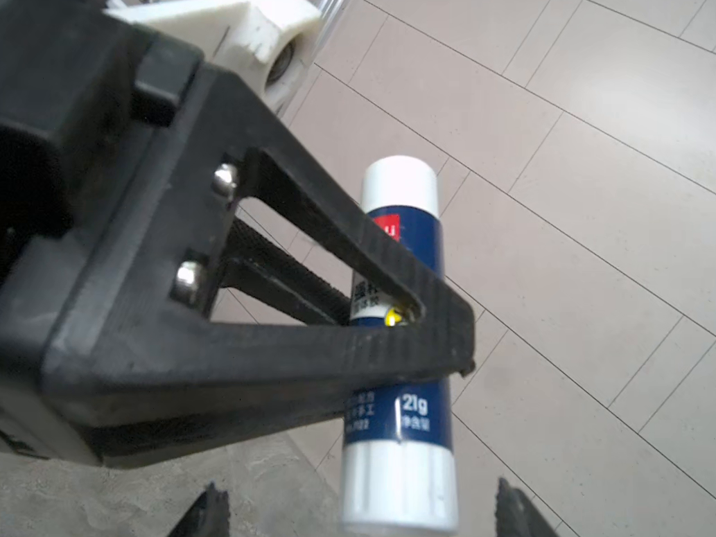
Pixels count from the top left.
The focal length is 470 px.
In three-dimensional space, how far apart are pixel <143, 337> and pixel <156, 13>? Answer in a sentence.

As the crow flies, pixel <143, 337> to pixel <156, 13> is 3.6 in.

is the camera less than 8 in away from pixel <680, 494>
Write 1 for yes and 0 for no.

0

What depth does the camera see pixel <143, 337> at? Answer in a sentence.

The image puts pixel <143, 337> at a depth of 2.9 in.

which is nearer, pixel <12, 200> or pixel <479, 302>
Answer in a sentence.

Between pixel <12, 200> and pixel <479, 302>, the one closer to the camera is pixel <12, 200>.

